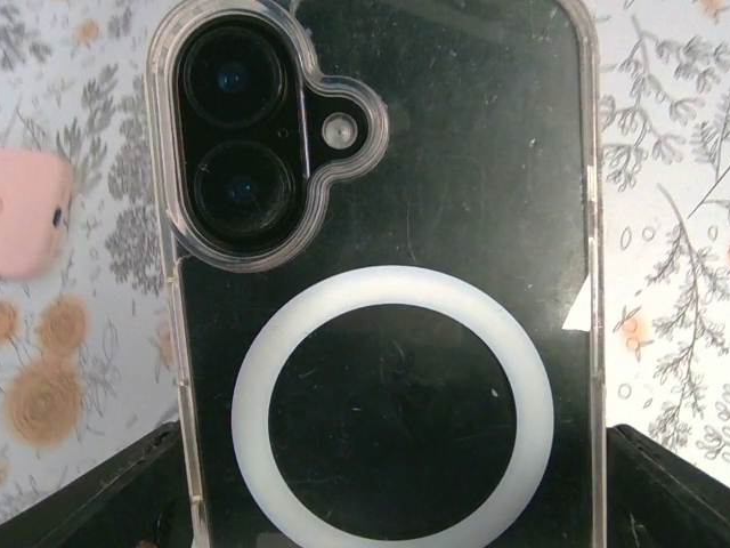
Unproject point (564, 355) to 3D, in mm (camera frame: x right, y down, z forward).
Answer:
(33, 14, 81)

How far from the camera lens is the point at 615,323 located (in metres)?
0.235

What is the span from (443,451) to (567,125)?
0.058 m

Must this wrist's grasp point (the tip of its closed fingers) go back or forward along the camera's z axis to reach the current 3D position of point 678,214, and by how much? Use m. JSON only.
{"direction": "forward", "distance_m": 0.144}

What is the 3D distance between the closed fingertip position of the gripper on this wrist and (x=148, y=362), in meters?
0.216

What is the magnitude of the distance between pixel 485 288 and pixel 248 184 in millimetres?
43

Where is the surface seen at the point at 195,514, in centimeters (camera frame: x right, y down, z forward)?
(-3.0, 4.3, 9.0)

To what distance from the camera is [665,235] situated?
238mm

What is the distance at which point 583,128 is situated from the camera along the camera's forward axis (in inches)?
3.13

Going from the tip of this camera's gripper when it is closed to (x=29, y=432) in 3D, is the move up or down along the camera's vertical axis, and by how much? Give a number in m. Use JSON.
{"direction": "down", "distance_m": 0.052}

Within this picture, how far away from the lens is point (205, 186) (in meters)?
0.082

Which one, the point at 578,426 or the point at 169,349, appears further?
the point at 169,349

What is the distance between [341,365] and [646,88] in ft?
0.846

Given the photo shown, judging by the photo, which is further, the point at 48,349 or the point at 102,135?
the point at 102,135

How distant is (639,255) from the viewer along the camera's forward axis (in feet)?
0.783

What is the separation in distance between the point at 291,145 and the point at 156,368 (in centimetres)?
22.5

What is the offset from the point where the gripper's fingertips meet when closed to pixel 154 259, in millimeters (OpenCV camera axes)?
(-125, -42, 188)

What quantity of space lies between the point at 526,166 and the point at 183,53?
0.059 metres

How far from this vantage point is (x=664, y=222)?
240 mm

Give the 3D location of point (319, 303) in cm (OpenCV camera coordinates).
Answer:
(-0.7, 0.5, 8.2)

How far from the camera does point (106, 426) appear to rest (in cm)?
26.9

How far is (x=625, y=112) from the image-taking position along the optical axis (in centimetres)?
25.4

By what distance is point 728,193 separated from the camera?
237 millimetres

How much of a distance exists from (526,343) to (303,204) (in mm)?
43

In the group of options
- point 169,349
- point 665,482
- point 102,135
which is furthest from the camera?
point 102,135

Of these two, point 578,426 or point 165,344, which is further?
point 165,344

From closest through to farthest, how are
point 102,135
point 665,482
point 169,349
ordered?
point 665,482, point 169,349, point 102,135
